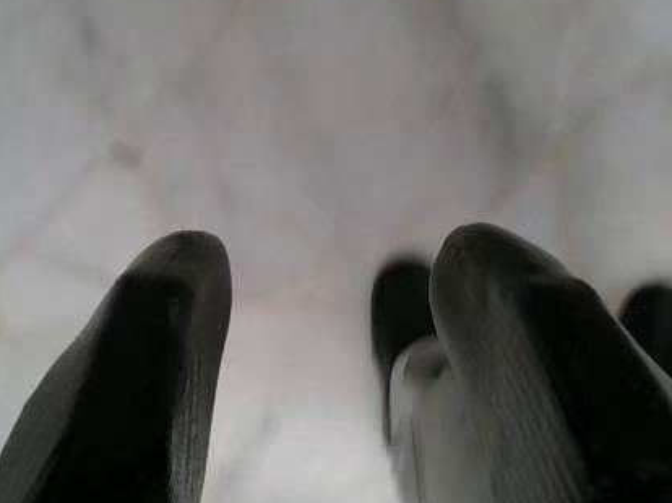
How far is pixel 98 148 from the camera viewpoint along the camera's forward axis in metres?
0.645

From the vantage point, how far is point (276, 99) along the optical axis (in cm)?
63.5

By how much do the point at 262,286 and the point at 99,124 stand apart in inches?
9.07

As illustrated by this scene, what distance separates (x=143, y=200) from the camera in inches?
25.46

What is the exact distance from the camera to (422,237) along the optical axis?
64.1cm

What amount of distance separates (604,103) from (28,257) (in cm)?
58.2

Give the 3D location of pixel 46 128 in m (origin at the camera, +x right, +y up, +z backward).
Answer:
(-0.294, 0.124, -0.647)

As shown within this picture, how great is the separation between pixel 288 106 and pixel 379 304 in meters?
0.209

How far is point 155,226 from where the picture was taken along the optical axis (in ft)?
2.125

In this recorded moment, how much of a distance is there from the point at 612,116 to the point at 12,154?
590mm

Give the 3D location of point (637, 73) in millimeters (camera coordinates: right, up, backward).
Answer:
(281, 167, -632)

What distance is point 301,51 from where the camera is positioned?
632mm

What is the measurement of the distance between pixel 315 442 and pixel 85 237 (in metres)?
0.304

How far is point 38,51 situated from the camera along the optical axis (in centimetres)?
64.8

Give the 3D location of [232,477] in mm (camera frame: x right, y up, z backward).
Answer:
(-102, -222, -658)

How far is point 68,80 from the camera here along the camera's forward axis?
644mm

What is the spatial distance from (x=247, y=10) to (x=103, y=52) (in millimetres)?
152

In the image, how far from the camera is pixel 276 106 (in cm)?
63.6
